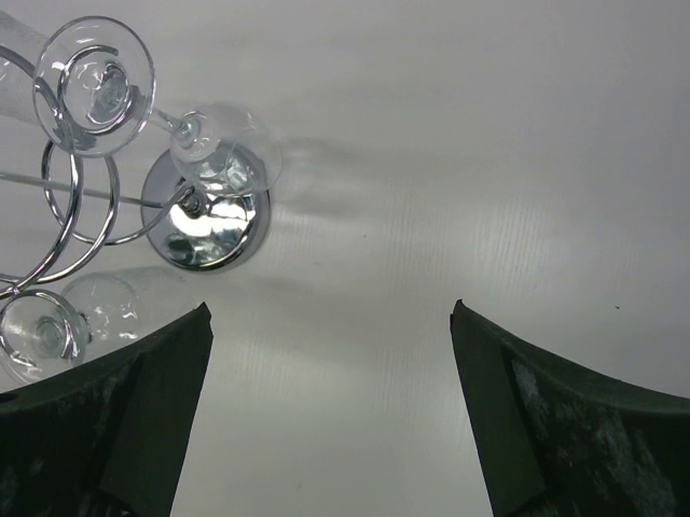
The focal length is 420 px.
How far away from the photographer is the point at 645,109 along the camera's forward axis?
36.7 centimetres

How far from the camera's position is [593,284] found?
378mm

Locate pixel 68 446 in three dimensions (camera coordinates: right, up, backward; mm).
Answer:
(-49, -32, -73)

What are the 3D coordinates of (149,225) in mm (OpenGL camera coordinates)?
(-216, 38, -458)

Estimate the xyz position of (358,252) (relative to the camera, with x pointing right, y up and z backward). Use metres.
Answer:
(0.010, 0.008, -0.426)

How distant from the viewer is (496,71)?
0.394 m

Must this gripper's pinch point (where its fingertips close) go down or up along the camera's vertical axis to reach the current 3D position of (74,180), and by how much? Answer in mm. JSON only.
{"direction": "up", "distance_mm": 63}

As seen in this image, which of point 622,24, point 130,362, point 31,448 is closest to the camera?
point 31,448

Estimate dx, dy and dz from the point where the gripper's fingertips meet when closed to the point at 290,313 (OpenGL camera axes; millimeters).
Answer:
(-54, -36, -294)

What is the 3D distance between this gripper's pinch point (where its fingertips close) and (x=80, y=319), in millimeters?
163

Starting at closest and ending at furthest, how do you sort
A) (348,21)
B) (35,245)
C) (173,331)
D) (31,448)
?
(31,448) → (173,331) → (348,21) → (35,245)

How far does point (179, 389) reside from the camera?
12.0 centimetres

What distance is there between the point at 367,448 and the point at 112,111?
36.8 cm

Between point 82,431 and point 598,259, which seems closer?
point 82,431

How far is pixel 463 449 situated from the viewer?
405 millimetres

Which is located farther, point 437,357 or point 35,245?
point 35,245

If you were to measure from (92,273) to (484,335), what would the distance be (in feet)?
1.660

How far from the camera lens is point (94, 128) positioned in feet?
0.700

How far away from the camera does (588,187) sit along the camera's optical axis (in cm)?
37.8

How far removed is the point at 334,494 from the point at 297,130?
379mm

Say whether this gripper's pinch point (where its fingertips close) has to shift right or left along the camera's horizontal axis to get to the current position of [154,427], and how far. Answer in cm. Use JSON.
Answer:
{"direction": "left", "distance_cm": 4.2}

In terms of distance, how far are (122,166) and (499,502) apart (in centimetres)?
51.4

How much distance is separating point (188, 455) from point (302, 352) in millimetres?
183

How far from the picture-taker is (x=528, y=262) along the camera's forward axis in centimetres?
39.0

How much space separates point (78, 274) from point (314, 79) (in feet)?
1.176

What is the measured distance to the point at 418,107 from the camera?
0.411 m

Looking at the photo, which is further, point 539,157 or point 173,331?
point 539,157
